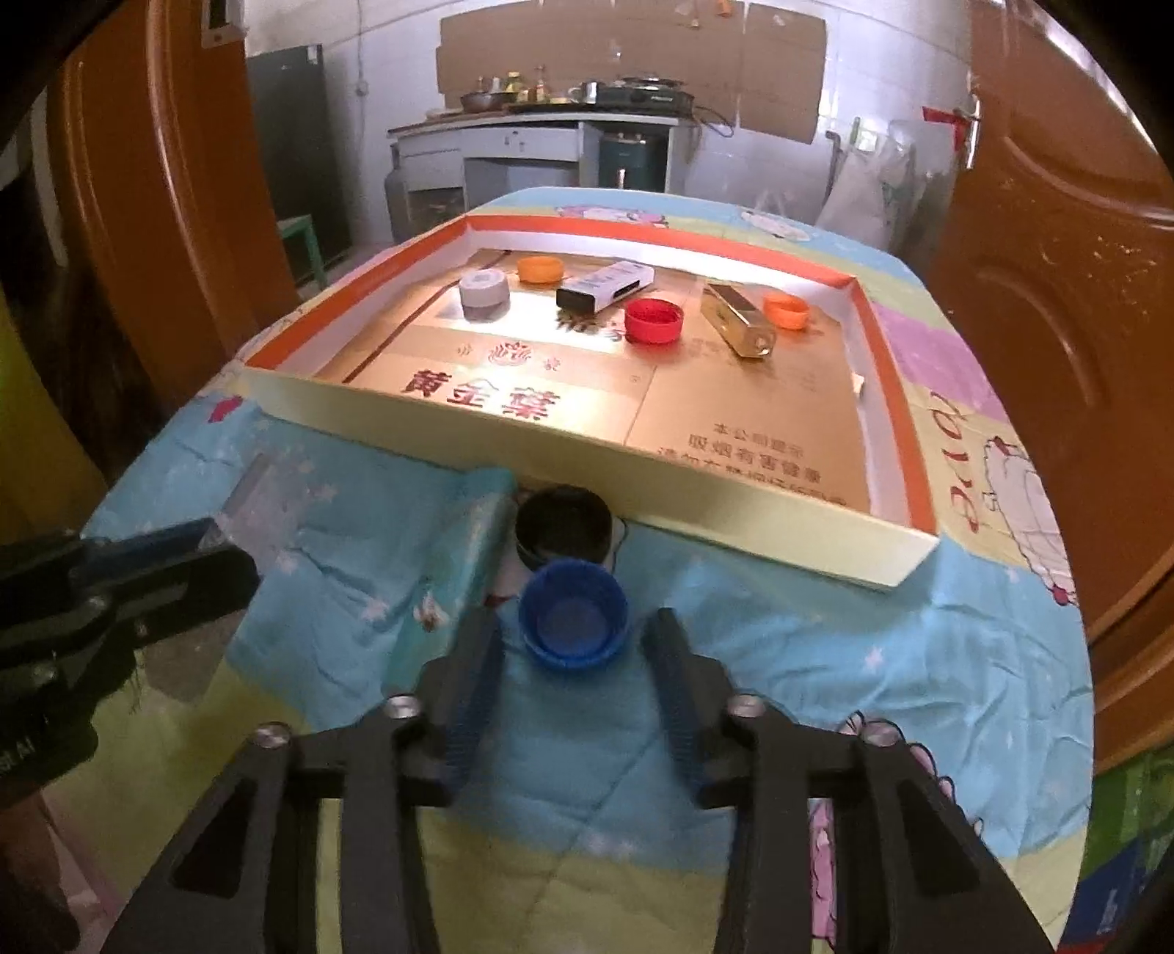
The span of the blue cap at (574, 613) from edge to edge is 1.2 in.
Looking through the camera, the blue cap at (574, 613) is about 5.0 in away.
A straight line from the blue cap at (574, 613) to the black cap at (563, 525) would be 1.1 in long.
